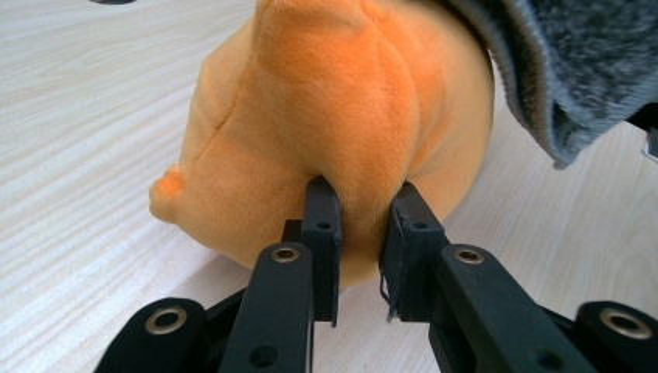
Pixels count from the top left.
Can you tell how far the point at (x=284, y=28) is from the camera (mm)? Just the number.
83
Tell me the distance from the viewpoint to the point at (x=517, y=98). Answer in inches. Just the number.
5.3
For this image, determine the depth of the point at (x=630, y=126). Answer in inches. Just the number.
12.5
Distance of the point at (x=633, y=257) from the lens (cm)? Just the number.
21.8
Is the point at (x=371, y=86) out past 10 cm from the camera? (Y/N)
N.
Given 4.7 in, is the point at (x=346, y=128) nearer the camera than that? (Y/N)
Y.
